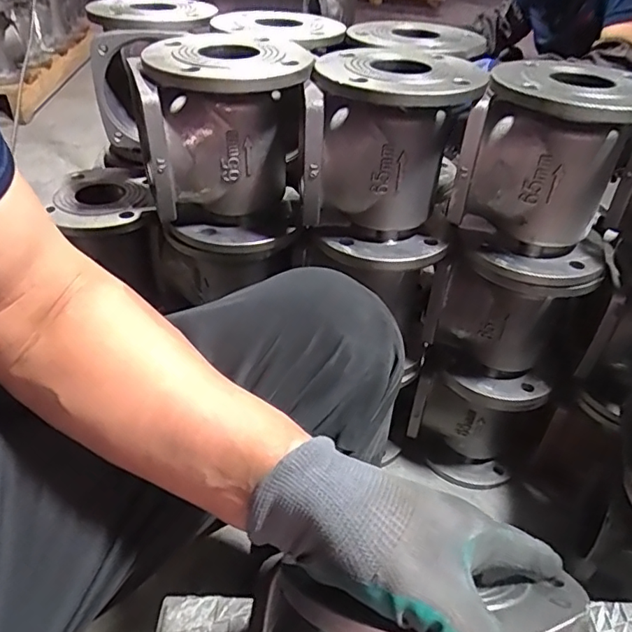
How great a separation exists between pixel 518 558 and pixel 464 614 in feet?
0.245

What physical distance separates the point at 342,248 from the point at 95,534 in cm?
41.2

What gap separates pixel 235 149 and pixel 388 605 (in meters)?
0.484

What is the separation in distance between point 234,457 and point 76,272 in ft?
0.535

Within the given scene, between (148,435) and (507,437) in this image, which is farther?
(507,437)

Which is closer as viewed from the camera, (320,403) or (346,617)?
(346,617)

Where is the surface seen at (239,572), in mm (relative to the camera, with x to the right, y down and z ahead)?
(-107, 361, 746)

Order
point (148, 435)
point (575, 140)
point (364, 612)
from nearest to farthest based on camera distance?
point (364, 612)
point (148, 435)
point (575, 140)

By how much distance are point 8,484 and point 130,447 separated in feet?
0.381

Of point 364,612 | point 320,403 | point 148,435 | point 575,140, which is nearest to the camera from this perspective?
point 364,612

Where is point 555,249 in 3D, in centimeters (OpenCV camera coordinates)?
(29.9, -8.3, 66.4)

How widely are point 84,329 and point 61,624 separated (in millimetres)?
191

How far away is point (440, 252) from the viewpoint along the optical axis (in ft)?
2.191

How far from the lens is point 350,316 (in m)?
0.379

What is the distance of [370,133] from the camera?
0.559 metres

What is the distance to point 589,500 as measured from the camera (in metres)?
0.808

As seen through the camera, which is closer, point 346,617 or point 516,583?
point 346,617

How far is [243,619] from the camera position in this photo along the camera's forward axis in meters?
0.501

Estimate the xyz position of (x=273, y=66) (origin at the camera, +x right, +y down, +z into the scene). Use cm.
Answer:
(-4.6, -27.0, 57.3)

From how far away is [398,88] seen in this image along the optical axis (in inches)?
21.08

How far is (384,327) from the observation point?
39.5cm

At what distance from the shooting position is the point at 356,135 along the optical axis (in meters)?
0.564

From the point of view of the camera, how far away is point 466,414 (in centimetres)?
84.9
